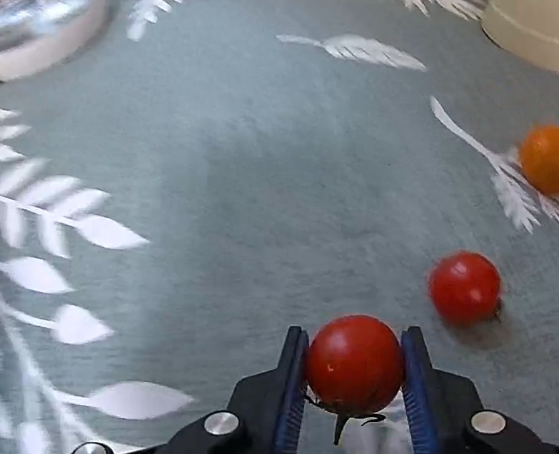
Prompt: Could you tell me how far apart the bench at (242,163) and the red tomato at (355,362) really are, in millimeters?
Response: 147 millimeters

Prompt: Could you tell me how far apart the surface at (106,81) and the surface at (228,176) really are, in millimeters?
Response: 149 millimeters

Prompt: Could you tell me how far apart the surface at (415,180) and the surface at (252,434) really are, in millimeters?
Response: 170 millimeters

